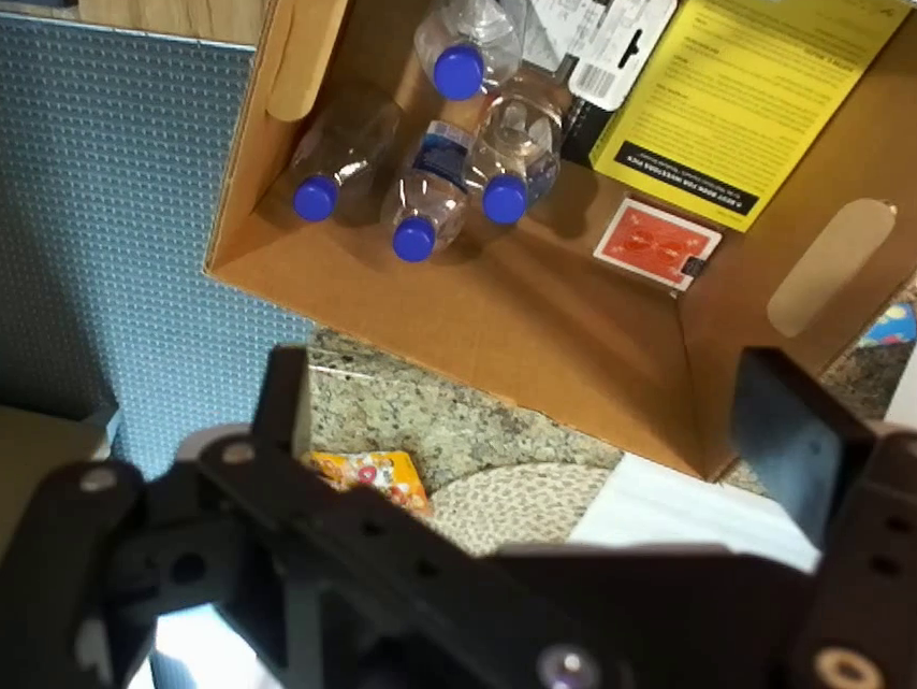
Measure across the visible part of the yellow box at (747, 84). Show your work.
Physical size ≈ 14.2 cm
Edge pixels: (664, 33), (821, 130)
Apparent size = sqrt((821 - 664)^2 + (130 - 33)^2) = 185 px
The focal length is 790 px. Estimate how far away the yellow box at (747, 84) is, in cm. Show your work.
Distance from the camera = focal length * physical size / apparent size = 790 * 14.2 / 185 = 60.6 cm
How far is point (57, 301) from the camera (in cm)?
209.5
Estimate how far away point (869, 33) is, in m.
0.56
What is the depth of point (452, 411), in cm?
74.5
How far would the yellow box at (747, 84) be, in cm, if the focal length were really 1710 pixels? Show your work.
Distance from the camera = focal length * physical size / apparent size = 1710 * 14.2 / 185 = 131.3 cm
